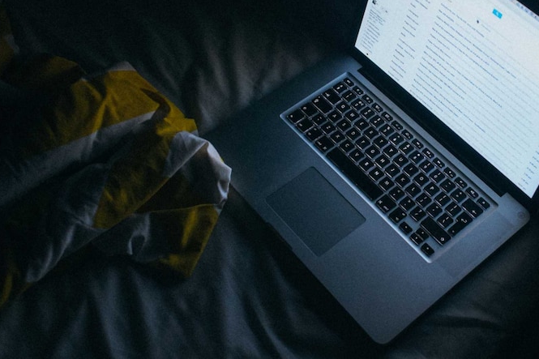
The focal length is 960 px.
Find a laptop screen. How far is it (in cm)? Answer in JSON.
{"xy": [474, 54], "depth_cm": 114.5}
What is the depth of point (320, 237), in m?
1.164
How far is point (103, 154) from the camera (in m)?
1.149
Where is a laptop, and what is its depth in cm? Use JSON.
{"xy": [412, 134], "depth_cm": 124.7}
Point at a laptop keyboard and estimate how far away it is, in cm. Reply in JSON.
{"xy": [390, 165], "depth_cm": 122.4}
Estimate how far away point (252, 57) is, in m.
1.343
